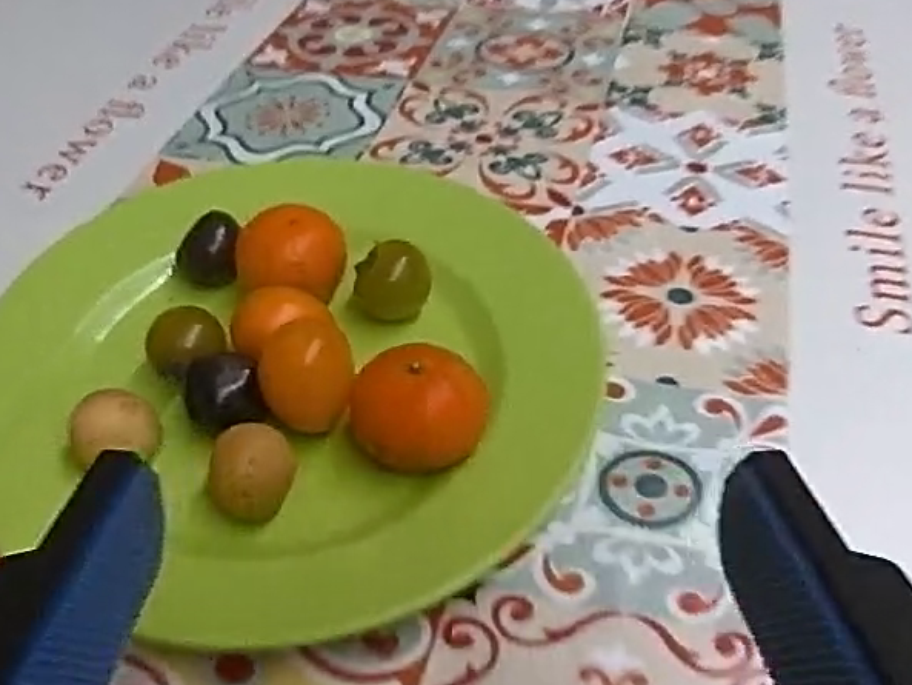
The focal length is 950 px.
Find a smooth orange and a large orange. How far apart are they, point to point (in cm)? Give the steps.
Smooth orange: pixel (303, 368), depth ≈ 28.1 cm
Large orange: pixel (414, 396), depth ≈ 27.1 cm
Gap across the image ≈ 3.4 cm
Depth gap = 28.1 − 27.1 = 1.0 cm
Straight-line distance = √(gap across the image² + depth gap²) = √(3.4² + 1.0²) = 3.5 cm
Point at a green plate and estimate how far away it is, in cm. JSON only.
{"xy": [363, 550], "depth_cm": 25.1}
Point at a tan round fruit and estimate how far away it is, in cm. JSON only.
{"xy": [252, 465], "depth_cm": 26.0}
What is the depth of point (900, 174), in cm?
41.1
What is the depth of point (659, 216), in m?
0.392
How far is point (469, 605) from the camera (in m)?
0.250
